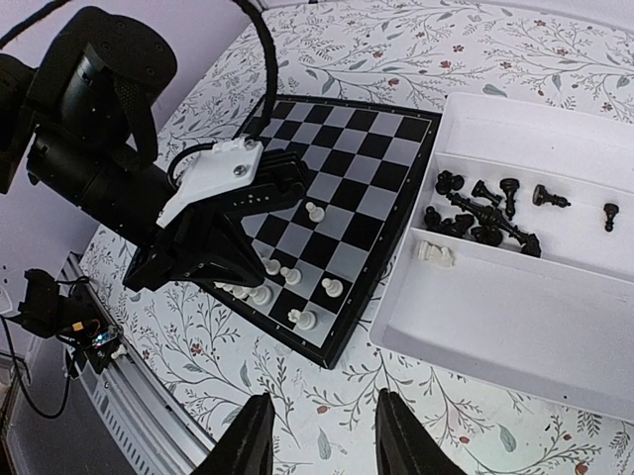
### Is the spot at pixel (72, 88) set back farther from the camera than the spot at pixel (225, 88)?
no

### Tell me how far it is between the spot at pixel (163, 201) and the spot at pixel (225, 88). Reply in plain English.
444 mm

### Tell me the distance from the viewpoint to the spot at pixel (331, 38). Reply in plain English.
Roughly 505 mm.

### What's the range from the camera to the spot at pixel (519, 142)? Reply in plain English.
Maybe 295 mm.

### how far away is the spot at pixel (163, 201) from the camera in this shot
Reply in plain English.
Somewhere near 207 mm.

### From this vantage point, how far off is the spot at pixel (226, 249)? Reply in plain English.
Somewhere near 230 mm.

